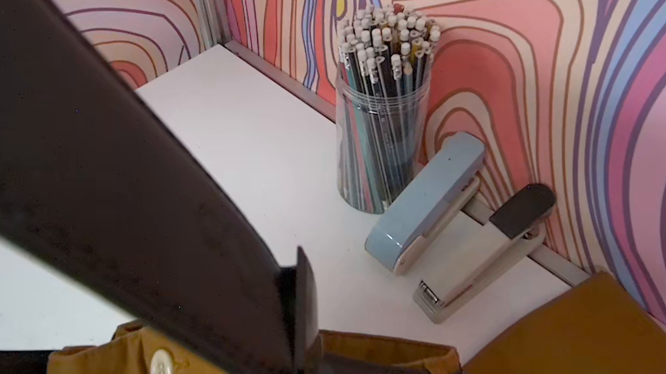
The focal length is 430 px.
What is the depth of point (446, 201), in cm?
42.1
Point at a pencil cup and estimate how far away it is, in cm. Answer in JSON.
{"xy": [377, 122], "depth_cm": 39.0}
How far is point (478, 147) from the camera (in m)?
0.43
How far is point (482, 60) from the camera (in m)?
0.41
